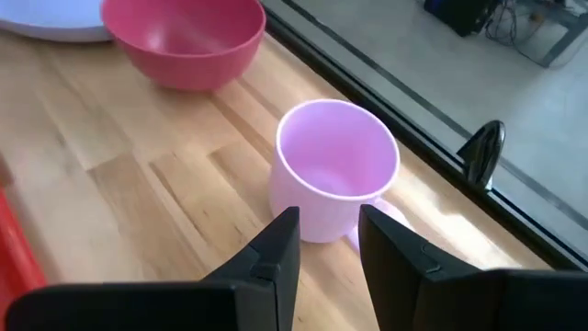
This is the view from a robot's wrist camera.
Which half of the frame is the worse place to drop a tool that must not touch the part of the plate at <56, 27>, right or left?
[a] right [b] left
[b]
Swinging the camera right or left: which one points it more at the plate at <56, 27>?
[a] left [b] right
[a]
